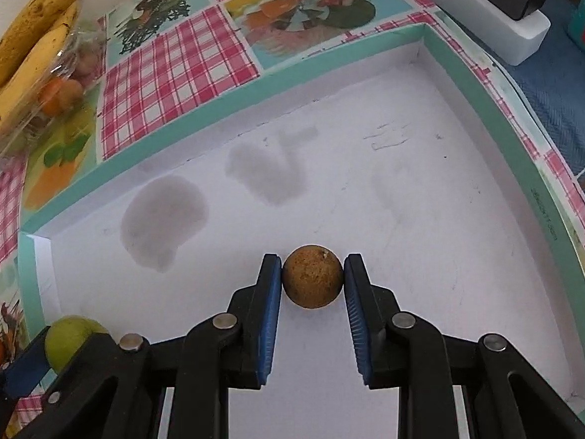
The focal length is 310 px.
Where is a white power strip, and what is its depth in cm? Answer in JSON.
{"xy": [475, 2], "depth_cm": 15.7}
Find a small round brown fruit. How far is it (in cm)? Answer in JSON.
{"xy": [311, 276], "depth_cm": 11.0}
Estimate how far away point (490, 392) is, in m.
0.048
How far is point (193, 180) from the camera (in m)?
0.158
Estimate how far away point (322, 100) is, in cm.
16.2
